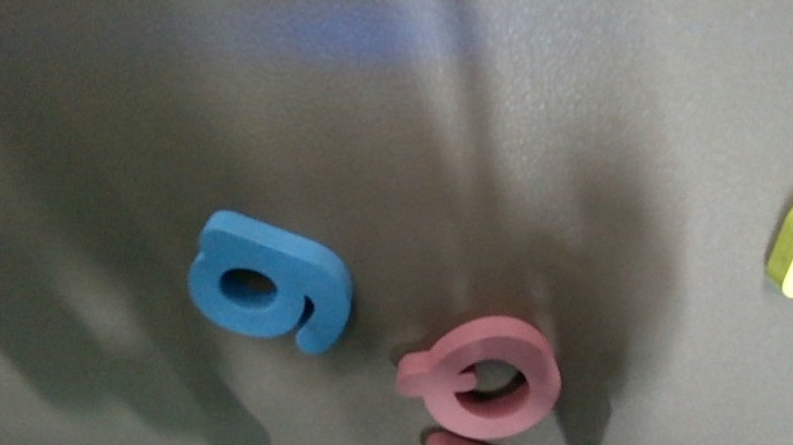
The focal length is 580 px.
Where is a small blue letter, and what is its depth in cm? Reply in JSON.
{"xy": [262, 281], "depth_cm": 12.3}
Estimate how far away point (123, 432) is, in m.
0.145
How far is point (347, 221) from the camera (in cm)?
12.0
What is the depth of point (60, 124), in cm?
10.6
